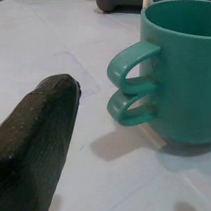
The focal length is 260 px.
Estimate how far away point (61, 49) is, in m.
0.352
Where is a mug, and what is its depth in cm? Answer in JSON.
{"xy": [203, 68], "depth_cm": 15.3}
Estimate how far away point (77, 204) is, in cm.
16.1
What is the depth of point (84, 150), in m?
0.198
